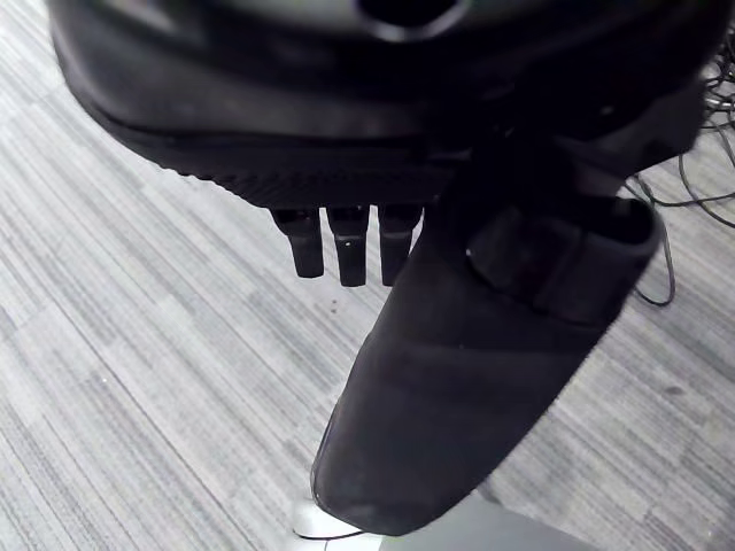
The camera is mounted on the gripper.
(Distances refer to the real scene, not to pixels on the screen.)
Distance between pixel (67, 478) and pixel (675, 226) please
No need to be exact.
~1.19 m
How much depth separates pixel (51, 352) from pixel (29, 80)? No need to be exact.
~0.25 m
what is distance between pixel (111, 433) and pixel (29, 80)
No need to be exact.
~0.96 m
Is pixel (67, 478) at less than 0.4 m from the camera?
No
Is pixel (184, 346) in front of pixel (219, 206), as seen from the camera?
Yes
